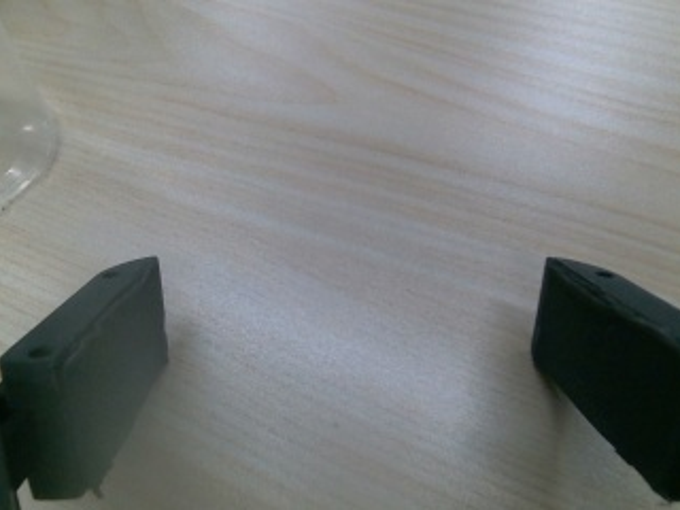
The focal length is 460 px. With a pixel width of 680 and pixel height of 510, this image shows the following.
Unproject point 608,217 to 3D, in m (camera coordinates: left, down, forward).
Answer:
(-0.071, -0.010, 0.128)

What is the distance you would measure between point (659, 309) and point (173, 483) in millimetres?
91

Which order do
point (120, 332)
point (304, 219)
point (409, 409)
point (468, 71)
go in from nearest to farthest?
point (120, 332)
point (409, 409)
point (304, 219)
point (468, 71)

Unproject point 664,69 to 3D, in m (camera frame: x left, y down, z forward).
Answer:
(-0.105, -0.061, 0.157)

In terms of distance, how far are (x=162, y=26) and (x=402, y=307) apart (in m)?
0.13

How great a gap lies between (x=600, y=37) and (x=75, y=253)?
7.09 inches

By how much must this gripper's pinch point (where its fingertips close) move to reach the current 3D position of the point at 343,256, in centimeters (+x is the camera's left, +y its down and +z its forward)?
(0.1, -0.8, 0.5)

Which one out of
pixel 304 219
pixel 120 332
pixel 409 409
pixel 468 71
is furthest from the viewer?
pixel 468 71

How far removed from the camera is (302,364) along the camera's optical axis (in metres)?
0.10

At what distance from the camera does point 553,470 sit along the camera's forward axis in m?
0.10

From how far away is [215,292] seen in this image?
0.11 metres

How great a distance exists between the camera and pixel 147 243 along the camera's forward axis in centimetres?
11.5

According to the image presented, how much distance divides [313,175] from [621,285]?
0.08 m

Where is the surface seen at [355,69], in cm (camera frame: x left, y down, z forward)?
(-0.5, -6.0, 15.0)

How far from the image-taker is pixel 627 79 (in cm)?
15.4

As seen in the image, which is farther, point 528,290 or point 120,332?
point 528,290

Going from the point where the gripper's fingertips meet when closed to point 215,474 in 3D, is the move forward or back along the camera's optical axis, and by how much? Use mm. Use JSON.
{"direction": "back", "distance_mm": 21}

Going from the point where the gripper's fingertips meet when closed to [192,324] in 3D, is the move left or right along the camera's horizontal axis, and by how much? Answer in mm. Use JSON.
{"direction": "left", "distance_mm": 36}

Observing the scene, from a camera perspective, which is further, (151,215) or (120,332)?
(151,215)

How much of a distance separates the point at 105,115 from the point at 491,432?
13.6 centimetres

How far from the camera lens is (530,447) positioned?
0.324 feet

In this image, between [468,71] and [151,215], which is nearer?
[151,215]

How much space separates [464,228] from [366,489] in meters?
0.07

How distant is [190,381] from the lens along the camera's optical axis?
10.0 cm

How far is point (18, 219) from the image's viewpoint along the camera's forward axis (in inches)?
4.58

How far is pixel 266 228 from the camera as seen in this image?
0.393 feet

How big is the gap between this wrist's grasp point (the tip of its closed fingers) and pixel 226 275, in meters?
0.03
